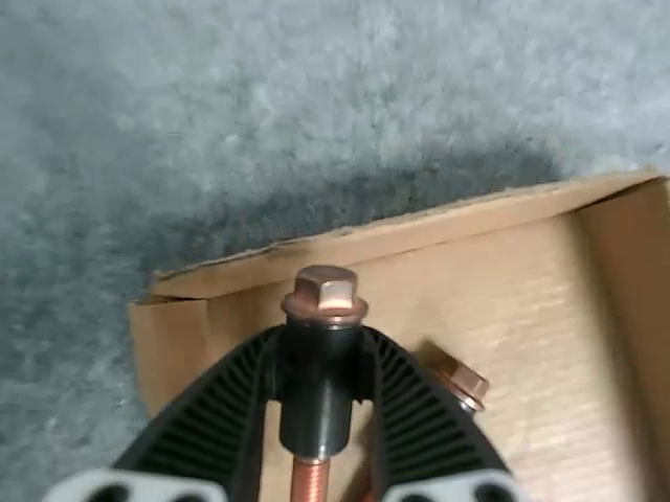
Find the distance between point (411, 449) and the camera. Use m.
0.084 meters.
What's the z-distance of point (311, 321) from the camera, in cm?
10.9 centimeters.
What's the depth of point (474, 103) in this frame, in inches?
7.3 inches.
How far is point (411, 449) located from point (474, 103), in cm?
14.4 centimeters.
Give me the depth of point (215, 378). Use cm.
10.0 centimeters.
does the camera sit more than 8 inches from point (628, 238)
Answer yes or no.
No.
